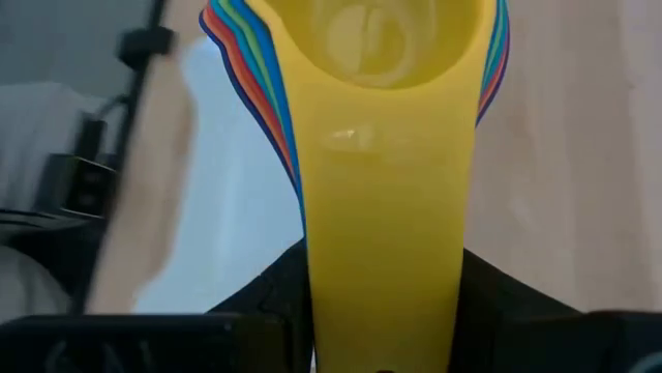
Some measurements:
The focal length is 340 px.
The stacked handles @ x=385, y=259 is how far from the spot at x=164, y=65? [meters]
Approx. 0.343 m

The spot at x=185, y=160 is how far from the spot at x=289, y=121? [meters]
Approx. 0.260 m

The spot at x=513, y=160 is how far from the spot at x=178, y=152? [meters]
Approx. 0.284 m

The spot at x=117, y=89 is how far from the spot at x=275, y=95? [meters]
Approx. 0.345 m

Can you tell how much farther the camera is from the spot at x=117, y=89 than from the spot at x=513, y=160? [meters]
Approx. 0.079 m

